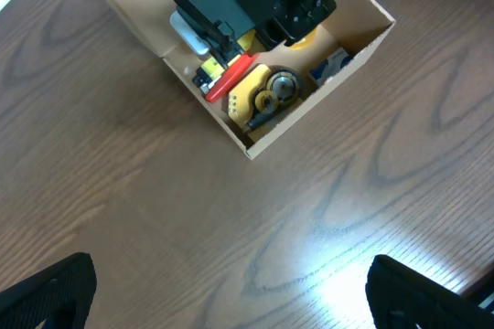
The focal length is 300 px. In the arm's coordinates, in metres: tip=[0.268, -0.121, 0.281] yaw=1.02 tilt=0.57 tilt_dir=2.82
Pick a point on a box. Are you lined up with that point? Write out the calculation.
Box: pixel (357, 26)
Where the gripper would land: (259, 214)
Error right in the picture ≈ 0.108 m
Error up in the picture ≈ 0.208 m
Picture right, in the arm's axes = (cos(yaw), sin(yaw)) = (cos(1.02), sin(1.02)) = (0.523, 0.852)
Picture up, in the arm's axes = (-sin(yaw), cos(yaw)) = (-0.852, 0.523)
Move = error right × picture right + error up × picture up = 0.108 × (0.523, 0.852) + 0.208 × (-0.852, 0.523) = (-0.121, 0.201) m
Goal = tip + move = (0.268, -0.121) + (-0.121, 0.201) = (0.147, 0.080) m
Length of the move = √((-0.121)² + 0.201²) = 0.235 m
Lined up (within 0.02 m)? 0.235 ≥ 0.02, so no
